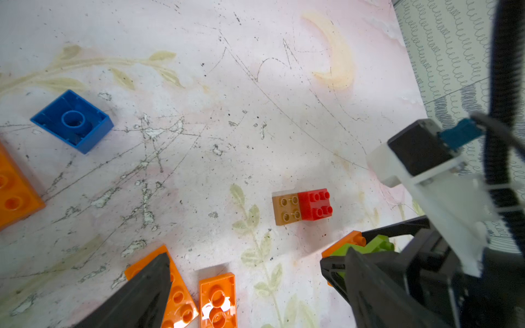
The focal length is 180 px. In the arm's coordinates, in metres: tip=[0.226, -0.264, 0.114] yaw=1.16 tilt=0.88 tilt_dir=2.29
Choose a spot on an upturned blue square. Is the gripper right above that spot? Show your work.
Upturned blue square: pixel (72, 121)
Spot straight below the gripper: (211, 243)
Offset right in the image ≈ -0.119 m
Offset up in the image ≈ 0.090 m
Image right, in the arm's axes = (cos(yaw), sin(yaw)) = (cos(1.16), sin(1.16)) = (0.399, 0.917)
Image up, in the arm's axes = (-sin(yaw), cos(yaw)) = (-0.917, 0.399)
Move = offset right × image right + offset up × image up = -0.119 × (0.399, 0.917) + 0.090 × (-0.917, 0.399) = (-0.130, -0.073) m
New position = tip + move = (0.226, -0.264) + (-0.130, -0.073) = (0.096, -0.337) m
Length of the move = √((-0.130)² + (-0.073)²) = 0.149 m
Lined up (within 0.02 m)? 0.149 ≥ 0.02, so no
